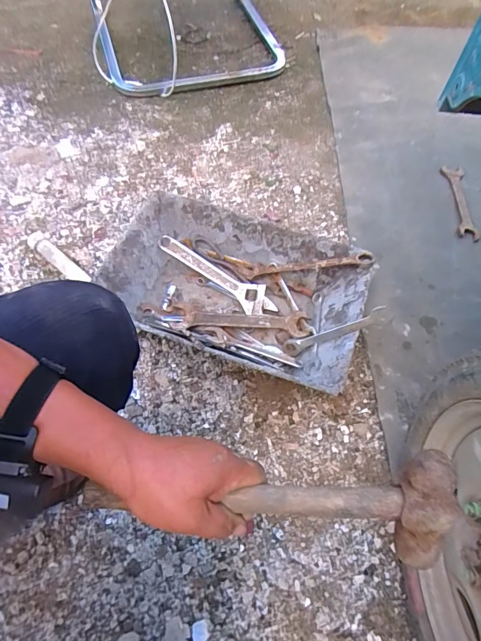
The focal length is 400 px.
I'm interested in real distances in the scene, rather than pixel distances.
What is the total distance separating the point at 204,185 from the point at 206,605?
872 millimetres

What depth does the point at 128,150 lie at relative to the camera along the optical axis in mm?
1056

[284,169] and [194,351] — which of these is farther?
[284,169]

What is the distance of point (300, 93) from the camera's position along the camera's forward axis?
3.771ft

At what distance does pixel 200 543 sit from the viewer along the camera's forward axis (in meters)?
0.621

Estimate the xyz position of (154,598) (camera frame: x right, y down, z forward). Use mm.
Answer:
(-125, 407, 579)

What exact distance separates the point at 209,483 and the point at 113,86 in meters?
1.262

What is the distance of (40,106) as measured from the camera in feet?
3.757

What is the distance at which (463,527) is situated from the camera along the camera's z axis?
48.2 centimetres

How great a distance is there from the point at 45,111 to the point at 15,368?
111.7cm

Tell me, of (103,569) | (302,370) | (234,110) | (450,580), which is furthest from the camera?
(234,110)

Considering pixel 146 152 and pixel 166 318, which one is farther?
pixel 146 152

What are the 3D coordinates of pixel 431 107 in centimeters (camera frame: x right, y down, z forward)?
(52.2, -58.1, 107.8)

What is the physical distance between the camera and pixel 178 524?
30.6 cm

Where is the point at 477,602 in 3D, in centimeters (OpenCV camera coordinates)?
(26.6, 31.6, 44.3)

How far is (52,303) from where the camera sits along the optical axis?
378 mm

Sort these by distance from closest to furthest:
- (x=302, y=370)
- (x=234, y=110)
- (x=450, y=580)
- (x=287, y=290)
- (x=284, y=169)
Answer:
(x=450, y=580) → (x=302, y=370) → (x=287, y=290) → (x=284, y=169) → (x=234, y=110)

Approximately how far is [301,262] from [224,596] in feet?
1.950

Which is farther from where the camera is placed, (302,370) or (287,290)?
(287,290)

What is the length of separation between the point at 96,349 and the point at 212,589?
438 mm

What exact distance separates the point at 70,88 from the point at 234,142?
1.785 feet

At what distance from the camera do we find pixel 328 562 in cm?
60.8

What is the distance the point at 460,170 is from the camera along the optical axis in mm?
997
